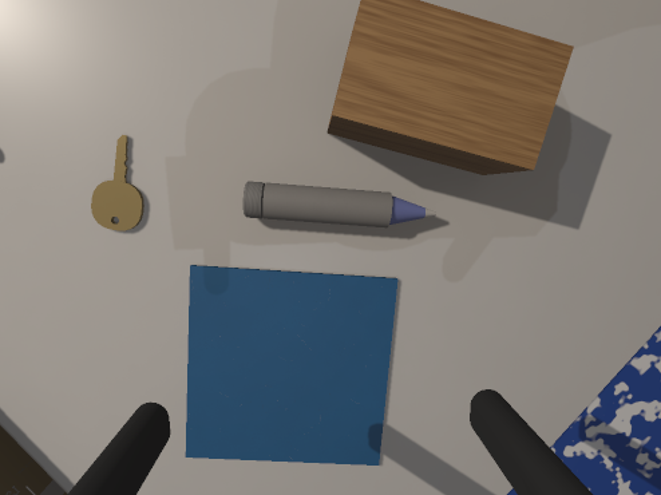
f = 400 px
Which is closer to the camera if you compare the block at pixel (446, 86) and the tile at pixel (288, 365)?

Of the block at pixel (446, 86) and the tile at pixel (288, 365), the one in front from the camera's view is the block.

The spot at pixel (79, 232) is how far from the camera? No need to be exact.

Relative to the camera, the spot at pixel (79, 232) sits at a depth of 21 cm.

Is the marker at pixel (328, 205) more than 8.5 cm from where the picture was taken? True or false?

true

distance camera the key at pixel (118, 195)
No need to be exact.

In this image, the depth of the key at pixel (118, 195) is roughly 20 cm.

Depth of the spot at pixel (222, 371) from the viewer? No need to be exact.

From where the picture was taken, the spot at pixel (222, 371) is about 22 cm away.

